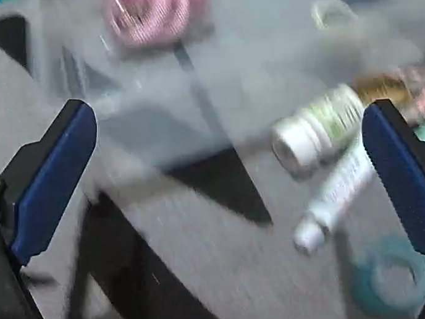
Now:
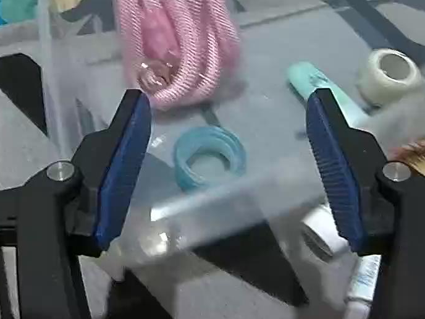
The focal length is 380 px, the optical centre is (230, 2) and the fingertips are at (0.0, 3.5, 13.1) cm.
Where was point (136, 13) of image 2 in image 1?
out of view
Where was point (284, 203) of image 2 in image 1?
[250, 129]
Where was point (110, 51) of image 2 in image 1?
[95, 5]
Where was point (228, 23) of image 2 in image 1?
out of view
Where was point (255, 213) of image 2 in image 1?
[222, 139]
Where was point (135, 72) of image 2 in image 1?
[113, 14]
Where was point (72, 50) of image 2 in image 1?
[60, 7]
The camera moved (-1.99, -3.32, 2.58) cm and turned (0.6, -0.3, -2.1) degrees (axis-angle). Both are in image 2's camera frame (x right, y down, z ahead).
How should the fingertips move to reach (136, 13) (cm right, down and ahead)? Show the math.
Match in image 1: out of view, so can't triangulate
Estimated depth ≈ 21.4 cm
Right of the camera = (x - centre x) * depth / focal length = (136 - 230) * 21.4 / 380 = -5.3 cm
Down from the camera = (y - centre y) * depth / focal length = (13 - 2) * 21.4 / 380 = 0.6 cm
Offset = (right, down, depth) - fingertips = (-5.3, 0.6, 21.4) - (0.0, 3.5, 13.1) = (-5.3, -2.9, 8.3) cm
Between the fingers? no
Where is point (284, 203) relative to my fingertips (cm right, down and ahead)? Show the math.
Match in image 1: (250, 129)
Lens distortion: too large to triangulate
Estimated depth ≈ 17.1 cm
Right of the camera ≈ 2.7 cm
Down from the camera ≈ 10.1 cm
Offset = (right, down, depth) - fingertips = (2.7, 10.1, 17.1) - (0.0, 3.5, 13.1) = (2.7, 6.6, 4.0) cm
Between the fingers? no
